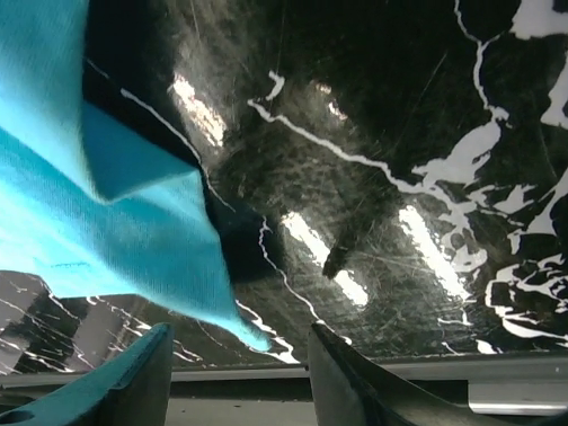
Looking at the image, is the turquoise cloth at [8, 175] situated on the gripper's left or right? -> left
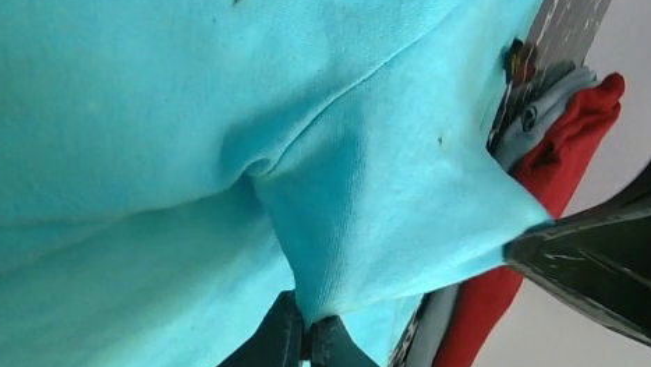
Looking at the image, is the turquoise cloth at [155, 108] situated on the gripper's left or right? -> left
